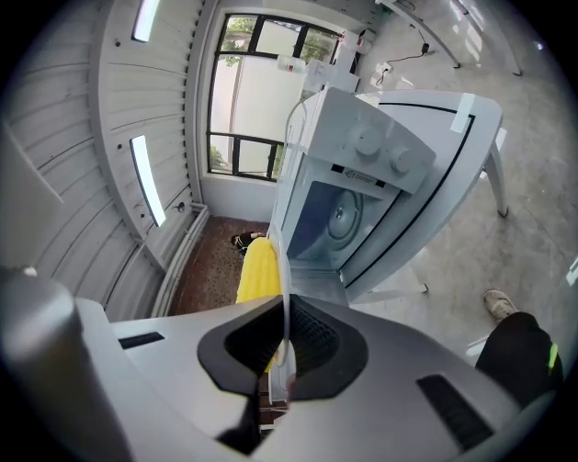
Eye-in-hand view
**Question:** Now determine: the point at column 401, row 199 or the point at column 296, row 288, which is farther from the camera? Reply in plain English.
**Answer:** Looking at the point at column 401, row 199 and the point at column 296, row 288, the one further back is the point at column 296, row 288.

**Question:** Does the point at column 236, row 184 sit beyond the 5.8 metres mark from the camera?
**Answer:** nope

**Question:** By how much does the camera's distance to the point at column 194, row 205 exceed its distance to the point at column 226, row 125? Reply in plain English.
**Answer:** Compared with the point at column 226, row 125, the point at column 194, row 205 is farther from the lens by 0.7 metres.

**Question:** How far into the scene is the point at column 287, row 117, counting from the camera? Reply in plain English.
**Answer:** From the viewpoint of this photo, the point at column 287, row 117 is 2.4 metres away.

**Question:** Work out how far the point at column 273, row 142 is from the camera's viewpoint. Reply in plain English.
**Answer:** The estimated depth of the point at column 273, row 142 from the camera is 2.7 metres.

